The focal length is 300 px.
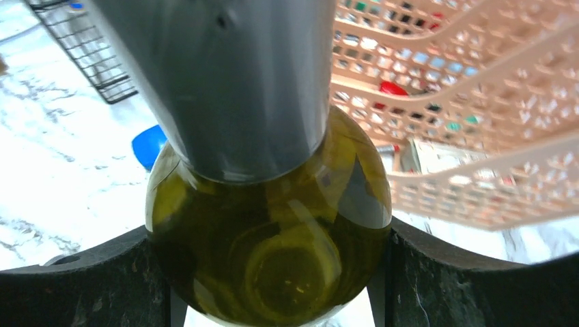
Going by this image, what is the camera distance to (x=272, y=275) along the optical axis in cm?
7.7

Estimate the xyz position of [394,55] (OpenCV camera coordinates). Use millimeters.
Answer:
(120, -127, 339)

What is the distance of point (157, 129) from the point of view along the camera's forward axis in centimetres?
31.2

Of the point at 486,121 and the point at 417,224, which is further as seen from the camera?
the point at 417,224

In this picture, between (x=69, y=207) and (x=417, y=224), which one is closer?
(x=69, y=207)

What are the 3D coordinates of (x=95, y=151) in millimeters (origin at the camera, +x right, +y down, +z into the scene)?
(-212, -15, 319)

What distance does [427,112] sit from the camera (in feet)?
0.969

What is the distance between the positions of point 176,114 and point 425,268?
0.067 metres

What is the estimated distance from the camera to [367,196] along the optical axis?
85 millimetres

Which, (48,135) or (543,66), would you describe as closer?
(543,66)

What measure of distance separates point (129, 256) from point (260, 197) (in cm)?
3.9

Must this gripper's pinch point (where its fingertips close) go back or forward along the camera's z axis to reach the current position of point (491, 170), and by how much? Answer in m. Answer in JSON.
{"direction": "forward", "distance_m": 0.071}

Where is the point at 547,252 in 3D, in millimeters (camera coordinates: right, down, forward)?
(303, 103, 345)

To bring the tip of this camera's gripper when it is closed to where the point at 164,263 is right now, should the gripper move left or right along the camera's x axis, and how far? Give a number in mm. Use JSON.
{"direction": "left", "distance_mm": 32}

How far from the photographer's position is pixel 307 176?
7.7cm

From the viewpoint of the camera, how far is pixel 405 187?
27.7cm

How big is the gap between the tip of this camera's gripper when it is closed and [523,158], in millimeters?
164

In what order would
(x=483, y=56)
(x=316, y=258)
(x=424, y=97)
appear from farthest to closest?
(x=483, y=56), (x=424, y=97), (x=316, y=258)

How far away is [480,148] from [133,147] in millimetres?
378

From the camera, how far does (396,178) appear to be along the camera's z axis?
0.263 metres

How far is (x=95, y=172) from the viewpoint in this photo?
0.311 m

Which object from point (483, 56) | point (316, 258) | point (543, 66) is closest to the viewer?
point (316, 258)

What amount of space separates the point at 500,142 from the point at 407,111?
112mm

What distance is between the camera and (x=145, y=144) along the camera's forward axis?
305 mm

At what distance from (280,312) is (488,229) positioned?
34.6cm

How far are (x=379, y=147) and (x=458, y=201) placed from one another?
0.103 metres

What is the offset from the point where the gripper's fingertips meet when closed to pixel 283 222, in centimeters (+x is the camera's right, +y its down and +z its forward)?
(0.3, -0.4, -7.4)
